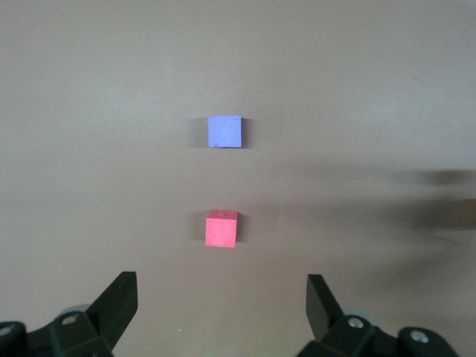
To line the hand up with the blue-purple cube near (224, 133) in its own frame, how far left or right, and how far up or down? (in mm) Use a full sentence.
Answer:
It's 19 mm to the left and 119 mm up in the gripper's frame.
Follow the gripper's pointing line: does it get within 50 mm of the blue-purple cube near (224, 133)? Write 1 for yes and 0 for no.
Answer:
0
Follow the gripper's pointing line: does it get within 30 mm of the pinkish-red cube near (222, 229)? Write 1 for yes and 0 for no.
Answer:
0
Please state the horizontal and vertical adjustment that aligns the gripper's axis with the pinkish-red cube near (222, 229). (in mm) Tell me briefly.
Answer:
Move 26 mm to the left and 69 mm down.
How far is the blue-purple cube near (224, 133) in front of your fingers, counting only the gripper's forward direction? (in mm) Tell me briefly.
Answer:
The blue-purple cube near (224, 133): 392 mm.
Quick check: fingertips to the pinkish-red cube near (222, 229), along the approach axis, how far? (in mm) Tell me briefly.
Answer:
Approximately 409 mm.
